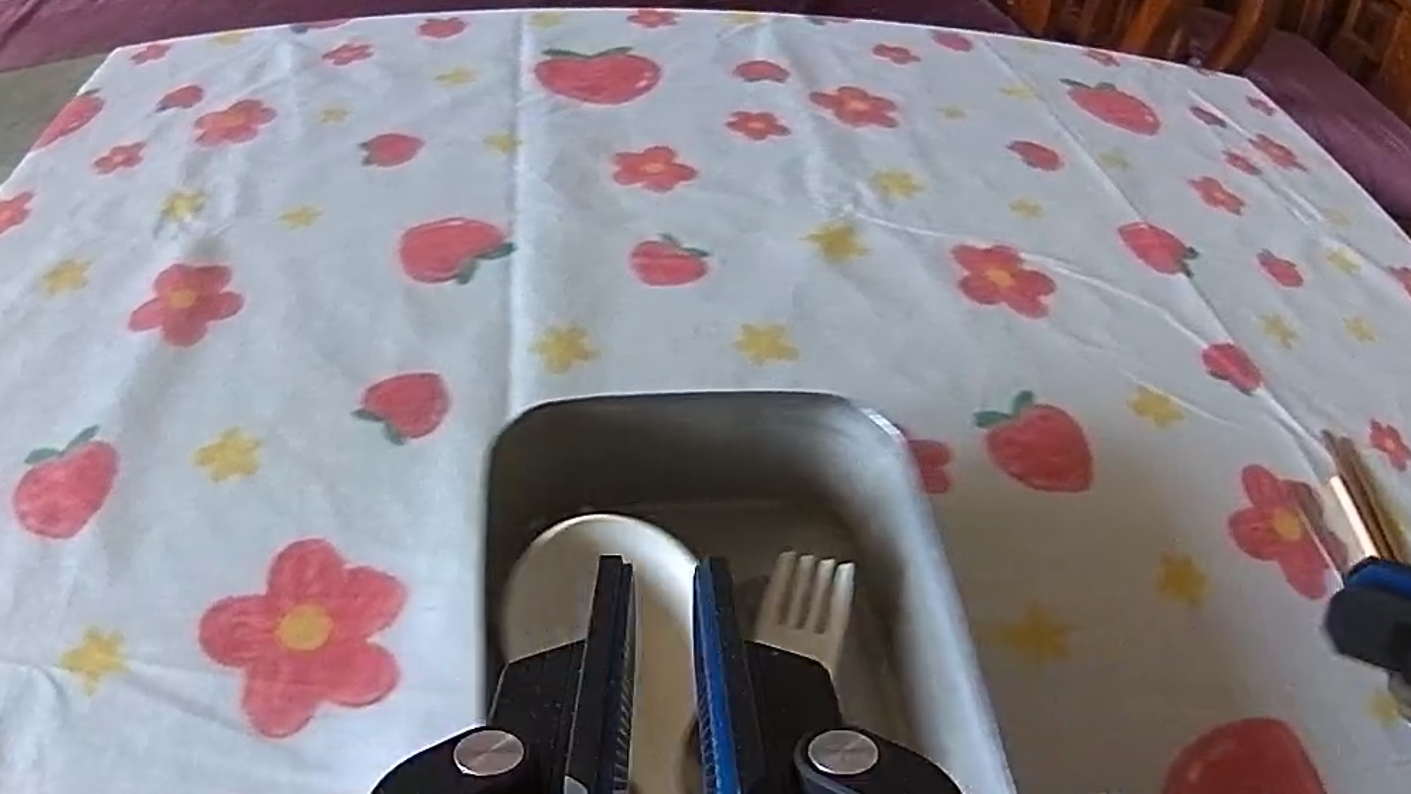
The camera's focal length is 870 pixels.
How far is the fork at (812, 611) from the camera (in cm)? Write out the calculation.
Actual size ≈ 2.6 cm
Edge pixels: (763, 600), (848, 620)
Size in pixels = √((848 - 763)² + (620 - 600)²) = 87 px
Distance from the camera = focal length × actual size / size in pixels = 870 × 2.6 / 87 = 26.0 cm
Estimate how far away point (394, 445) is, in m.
0.307
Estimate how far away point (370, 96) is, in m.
0.494
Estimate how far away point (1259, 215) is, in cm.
48.9
